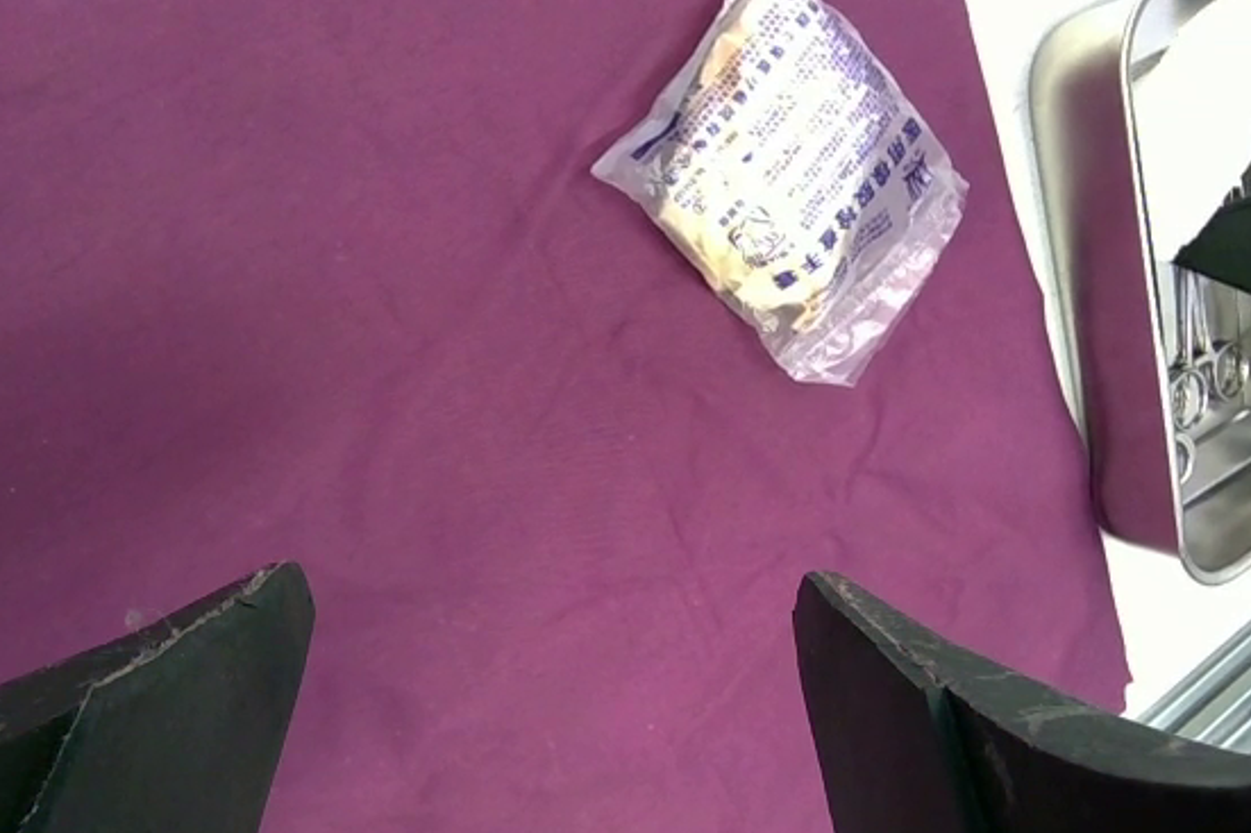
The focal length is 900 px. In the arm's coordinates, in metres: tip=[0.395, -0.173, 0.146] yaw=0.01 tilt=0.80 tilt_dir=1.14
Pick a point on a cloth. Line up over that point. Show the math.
Cloth: at (257, 264)
Spot straight below the gripper: (392, 475)
Offset right in the picture: about -0.035 m
Offset up in the picture: about 0.060 m
Picture right, in the arm's axes = (cos(yaw), sin(yaw)) = (cos(0.01), sin(0.01)) = (1.000, 0.010)
Picture up, in the arm's axes = (-sin(yaw), cos(yaw)) = (-0.010, 1.000)
Move = offset right * picture right + offset up * picture up = -0.035 * (1.000, 0.010) + 0.060 * (-0.010, 1.000) = (-0.036, 0.060) m
New position = tip + move = (0.395, -0.173) + (-0.036, 0.060) = (0.359, -0.113) m
Length of the move = sqrt((-0.036)^2 + 0.060^2) = 0.070 m
Lined up already (within 0.02 m)? 0.070 >= 0.02, so no
